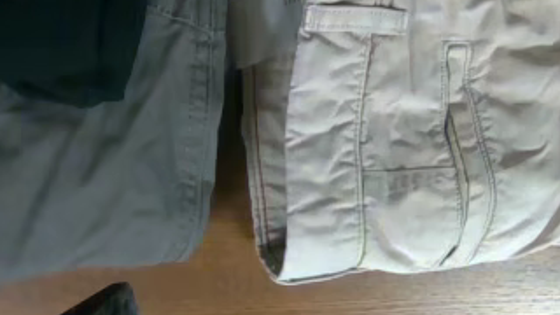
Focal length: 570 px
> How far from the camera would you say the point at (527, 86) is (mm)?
I'd estimate 299 mm.
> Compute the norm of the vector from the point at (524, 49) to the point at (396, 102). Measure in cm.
Approximately 8.7 cm.
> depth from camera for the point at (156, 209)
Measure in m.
0.265 m, roughly.
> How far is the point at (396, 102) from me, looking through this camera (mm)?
I'd say 278 mm.
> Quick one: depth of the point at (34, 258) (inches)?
It's roughly 10.1 in from the lens.
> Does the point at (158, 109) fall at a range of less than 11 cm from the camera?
No
